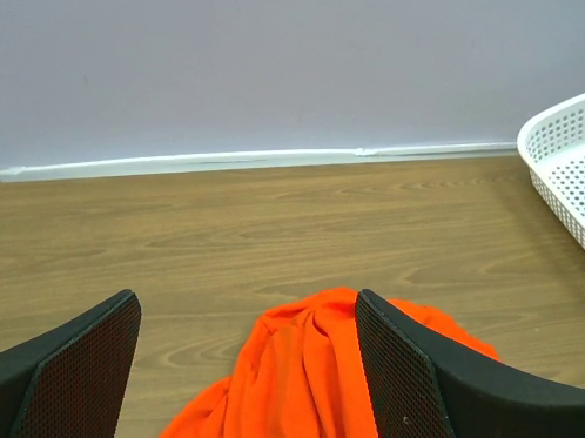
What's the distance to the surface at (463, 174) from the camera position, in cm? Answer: 74.5 centimeters
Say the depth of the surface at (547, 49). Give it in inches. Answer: 28.5 inches
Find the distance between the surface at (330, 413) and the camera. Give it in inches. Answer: 14.4 inches
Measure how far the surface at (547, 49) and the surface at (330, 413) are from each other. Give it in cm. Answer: 64.8 centimeters
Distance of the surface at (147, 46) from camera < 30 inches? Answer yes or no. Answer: Yes
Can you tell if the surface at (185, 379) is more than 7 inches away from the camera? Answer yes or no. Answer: Yes
